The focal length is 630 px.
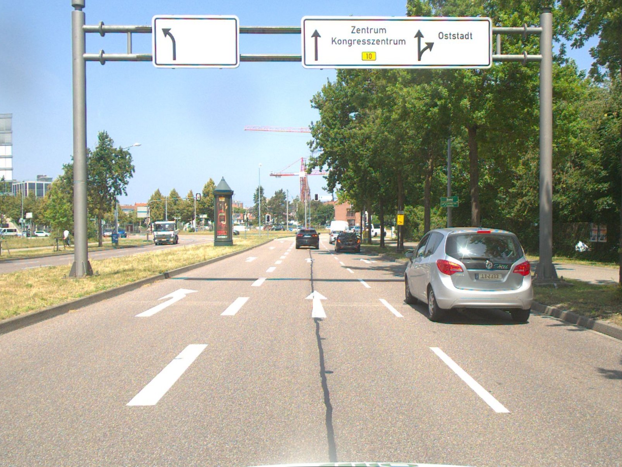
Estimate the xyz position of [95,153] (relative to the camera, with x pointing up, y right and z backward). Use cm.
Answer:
(706, -2006, -5918)

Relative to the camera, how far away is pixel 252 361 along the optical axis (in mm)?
7386

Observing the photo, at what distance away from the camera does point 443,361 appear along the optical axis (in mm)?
7422

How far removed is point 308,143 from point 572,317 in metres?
30.4

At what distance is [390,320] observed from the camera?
10.7m

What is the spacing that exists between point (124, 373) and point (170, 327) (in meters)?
2.98

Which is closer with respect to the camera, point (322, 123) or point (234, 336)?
point (234, 336)

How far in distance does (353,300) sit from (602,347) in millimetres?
6252

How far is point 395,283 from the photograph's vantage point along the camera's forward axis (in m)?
18.4

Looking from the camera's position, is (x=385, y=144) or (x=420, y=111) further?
(x=385, y=144)

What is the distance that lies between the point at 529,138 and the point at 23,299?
54.5ft

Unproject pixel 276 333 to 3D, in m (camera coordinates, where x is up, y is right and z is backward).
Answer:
(-1.41, -0.51, -9.34)

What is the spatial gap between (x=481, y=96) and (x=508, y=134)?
348cm

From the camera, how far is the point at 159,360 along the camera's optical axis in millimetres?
7324

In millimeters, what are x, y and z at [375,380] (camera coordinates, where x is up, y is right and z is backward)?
(-1446, 669, -6457)

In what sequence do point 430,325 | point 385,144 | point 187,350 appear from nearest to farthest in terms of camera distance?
point 187,350 → point 430,325 → point 385,144

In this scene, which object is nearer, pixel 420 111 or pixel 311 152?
pixel 420 111

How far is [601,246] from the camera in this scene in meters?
29.0

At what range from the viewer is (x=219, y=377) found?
6677mm

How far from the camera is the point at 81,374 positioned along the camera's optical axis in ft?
21.9

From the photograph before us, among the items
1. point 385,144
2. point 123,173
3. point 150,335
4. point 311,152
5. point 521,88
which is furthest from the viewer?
point 123,173

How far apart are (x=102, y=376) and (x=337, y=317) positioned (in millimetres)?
5150

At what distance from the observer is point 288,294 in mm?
14857
